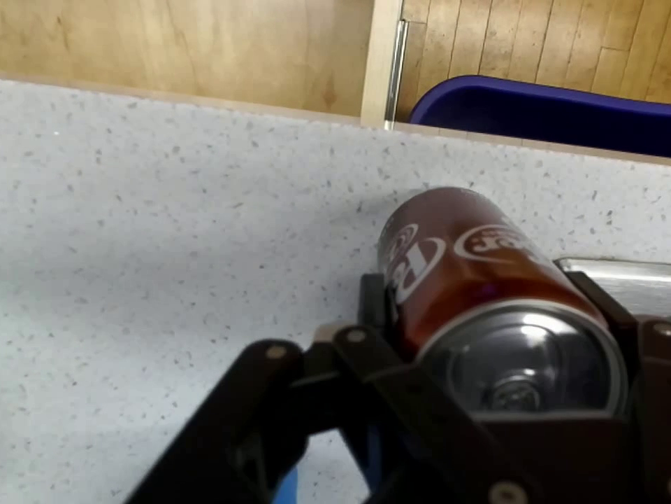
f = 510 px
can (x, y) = (449, 220)
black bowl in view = no
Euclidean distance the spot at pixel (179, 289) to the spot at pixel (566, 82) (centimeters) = 95.4
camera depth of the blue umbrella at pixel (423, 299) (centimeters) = not in view
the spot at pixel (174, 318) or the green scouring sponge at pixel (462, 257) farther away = no green scouring sponge in view
